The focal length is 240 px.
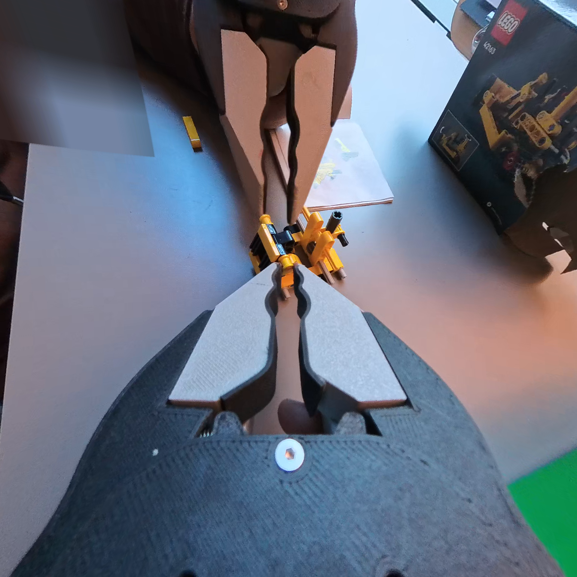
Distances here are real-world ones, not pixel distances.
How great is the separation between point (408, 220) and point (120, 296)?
245mm

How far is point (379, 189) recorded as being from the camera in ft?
0.783

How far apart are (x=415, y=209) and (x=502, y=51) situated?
0.413 feet

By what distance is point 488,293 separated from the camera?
20.6cm

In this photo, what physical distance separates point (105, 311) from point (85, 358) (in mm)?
30

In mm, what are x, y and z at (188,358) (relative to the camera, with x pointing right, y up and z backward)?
(-31, -22, -75)

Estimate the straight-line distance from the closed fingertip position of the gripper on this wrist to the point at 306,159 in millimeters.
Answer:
69

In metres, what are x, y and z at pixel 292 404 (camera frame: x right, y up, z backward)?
(0.003, -0.072, -0.150)

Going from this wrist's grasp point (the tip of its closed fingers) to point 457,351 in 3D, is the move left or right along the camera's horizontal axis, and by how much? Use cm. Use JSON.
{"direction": "right", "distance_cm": 12.6}

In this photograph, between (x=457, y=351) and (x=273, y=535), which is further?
(x=457, y=351)

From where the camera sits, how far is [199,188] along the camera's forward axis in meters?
0.209

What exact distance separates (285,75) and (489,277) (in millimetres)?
230

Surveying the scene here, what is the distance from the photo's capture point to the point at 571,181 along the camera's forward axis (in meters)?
0.171

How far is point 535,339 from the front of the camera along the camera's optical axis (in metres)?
0.193

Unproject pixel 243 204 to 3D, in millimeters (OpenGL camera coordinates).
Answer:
(-39, 72, -209)

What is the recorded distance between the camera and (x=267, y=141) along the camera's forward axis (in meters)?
0.246

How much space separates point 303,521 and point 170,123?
303 millimetres

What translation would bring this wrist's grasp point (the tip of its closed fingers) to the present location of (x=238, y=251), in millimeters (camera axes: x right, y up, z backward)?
(-39, 15, -37)

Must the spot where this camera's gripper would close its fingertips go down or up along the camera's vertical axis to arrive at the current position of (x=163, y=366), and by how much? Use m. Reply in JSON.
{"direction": "down", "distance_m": 0.038}

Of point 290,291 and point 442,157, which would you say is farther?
point 442,157

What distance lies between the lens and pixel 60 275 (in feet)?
0.533

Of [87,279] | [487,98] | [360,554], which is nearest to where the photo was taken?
[360,554]

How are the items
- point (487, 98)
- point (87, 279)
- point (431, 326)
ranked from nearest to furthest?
point (87, 279), point (431, 326), point (487, 98)

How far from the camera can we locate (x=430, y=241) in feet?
0.725

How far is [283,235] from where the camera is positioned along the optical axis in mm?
155

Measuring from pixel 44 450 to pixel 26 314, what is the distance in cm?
8.1

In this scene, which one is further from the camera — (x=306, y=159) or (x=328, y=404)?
(x=306, y=159)
